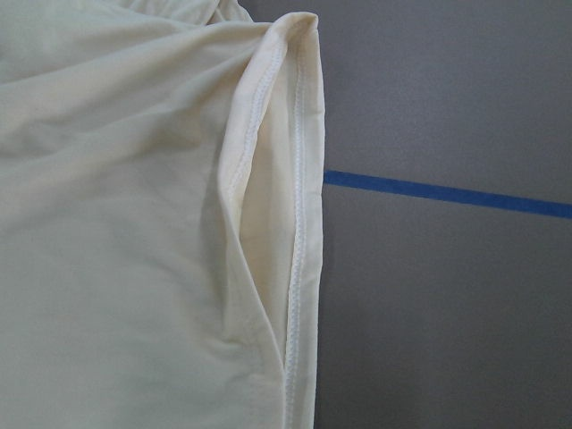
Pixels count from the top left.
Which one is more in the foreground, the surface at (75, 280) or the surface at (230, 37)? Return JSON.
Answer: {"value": "surface at (75, 280)"}
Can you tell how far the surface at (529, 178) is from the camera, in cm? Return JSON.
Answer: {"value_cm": 27.5}
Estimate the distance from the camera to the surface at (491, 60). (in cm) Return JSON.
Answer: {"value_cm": 30.5}
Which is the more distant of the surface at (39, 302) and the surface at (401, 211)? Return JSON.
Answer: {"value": "surface at (401, 211)"}
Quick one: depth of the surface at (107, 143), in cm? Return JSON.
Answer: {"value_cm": 25.7}
